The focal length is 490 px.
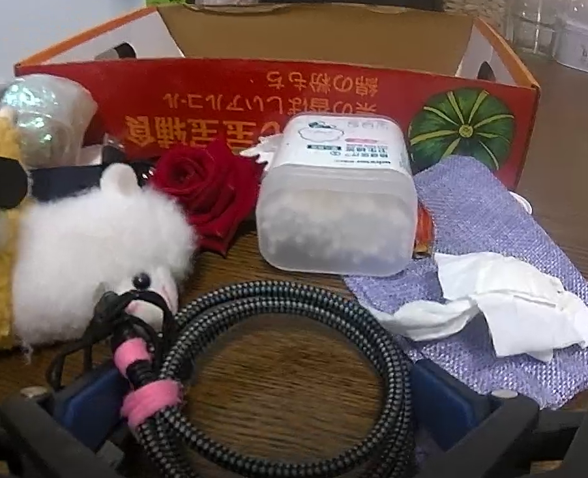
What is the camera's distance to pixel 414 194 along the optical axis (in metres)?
0.20

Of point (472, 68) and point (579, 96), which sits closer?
point (472, 68)

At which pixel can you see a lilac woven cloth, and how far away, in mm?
[474,213], 222 mm

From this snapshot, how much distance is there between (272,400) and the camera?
0.16 meters

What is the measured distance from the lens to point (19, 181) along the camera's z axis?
151mm

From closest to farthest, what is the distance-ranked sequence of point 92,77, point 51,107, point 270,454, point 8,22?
point 270,454
point 51,107
point 92,77
point 8,22

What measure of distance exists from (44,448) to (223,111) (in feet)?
0.76

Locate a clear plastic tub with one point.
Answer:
(335,198)

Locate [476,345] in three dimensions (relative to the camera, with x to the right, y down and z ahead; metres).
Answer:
(0.067, 0.038, 0.166)

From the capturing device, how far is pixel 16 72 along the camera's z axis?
0.28m

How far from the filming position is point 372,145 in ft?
0.71

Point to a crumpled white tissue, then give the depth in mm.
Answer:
(498, 302), 158 mm

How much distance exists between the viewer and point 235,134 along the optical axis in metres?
0.28

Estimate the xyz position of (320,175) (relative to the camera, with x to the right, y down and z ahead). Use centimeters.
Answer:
(1.1, -2.6, 19.9)

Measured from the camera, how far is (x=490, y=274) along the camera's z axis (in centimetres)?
16.8

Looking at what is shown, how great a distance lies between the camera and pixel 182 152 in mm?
227

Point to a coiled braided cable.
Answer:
[283,368]

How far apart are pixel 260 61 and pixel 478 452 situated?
22.6 centimetres

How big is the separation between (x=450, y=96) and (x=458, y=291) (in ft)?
0.39

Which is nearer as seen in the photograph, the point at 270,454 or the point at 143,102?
the point at 270,454

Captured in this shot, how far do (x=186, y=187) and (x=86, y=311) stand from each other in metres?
0.08
